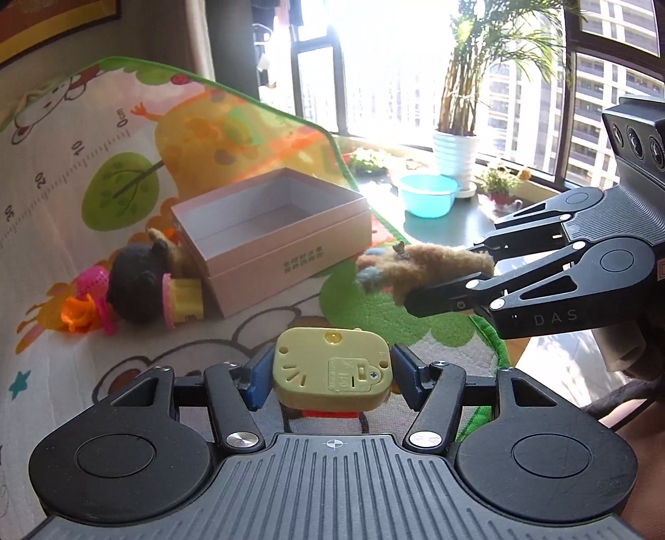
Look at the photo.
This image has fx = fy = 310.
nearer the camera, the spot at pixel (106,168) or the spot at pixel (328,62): the spot at pixel (106,168)
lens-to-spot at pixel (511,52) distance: 1.19 m
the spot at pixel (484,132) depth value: 1.76 m
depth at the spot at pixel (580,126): 1.26 m
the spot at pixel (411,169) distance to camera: 2.00 m
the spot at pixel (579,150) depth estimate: 1.35 m
